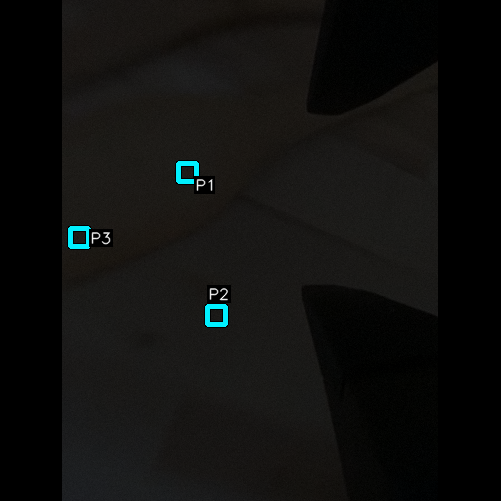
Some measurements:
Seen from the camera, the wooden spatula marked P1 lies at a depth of 16.2 cm.
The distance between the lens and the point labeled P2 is 17.0 cm.
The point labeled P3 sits 15.8 cm from the camera.
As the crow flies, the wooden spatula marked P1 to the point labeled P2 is 6.6 cm.
